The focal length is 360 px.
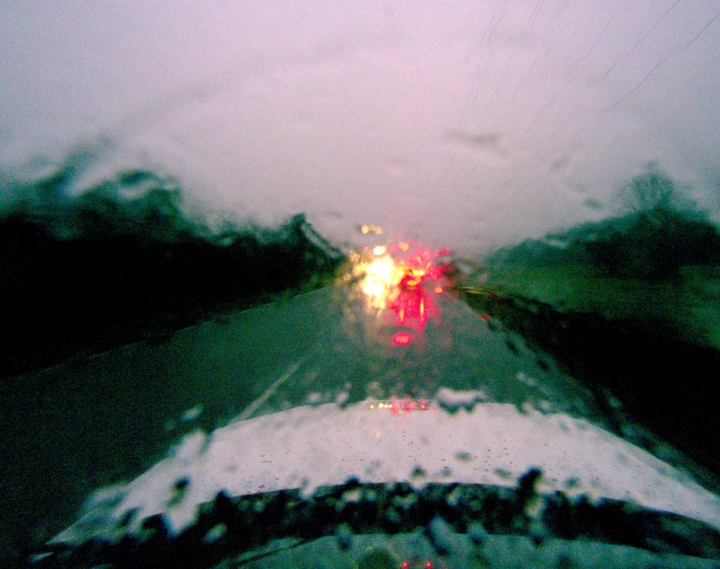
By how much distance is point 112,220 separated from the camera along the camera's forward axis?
14188mm

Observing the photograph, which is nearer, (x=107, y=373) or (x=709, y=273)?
(x=709, y=273)

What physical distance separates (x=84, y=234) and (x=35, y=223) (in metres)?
1.78

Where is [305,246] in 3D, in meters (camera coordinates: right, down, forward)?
(-5.67, -4.10, 39.61)

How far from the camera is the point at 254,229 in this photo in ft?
88.3

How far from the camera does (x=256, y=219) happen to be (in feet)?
86.2

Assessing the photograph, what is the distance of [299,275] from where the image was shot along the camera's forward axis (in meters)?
34.7

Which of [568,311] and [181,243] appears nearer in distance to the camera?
[568,311]

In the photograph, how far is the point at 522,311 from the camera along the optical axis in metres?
9.15

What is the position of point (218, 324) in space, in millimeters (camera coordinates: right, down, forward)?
(-3728, 1024, 10290)

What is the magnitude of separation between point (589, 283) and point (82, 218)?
50.9ft

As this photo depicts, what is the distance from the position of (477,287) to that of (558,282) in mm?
9562

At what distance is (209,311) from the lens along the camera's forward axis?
1326 cm

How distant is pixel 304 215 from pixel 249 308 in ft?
82.7

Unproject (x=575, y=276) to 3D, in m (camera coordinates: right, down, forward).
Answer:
(3.80, -0.14, 5.97)

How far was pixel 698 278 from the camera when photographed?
12.9ft

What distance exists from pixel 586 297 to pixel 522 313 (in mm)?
3145

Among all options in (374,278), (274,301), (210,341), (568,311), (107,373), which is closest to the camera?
(107,373)

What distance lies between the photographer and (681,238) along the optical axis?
3832 mm

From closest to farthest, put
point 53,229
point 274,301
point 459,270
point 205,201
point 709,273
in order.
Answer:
point 709,273 → point 53,229 → point 274,301 → point 205,201 → point 459,270

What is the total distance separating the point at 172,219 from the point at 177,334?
401cm

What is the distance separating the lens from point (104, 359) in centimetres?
698

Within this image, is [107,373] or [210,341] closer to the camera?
[107,373]
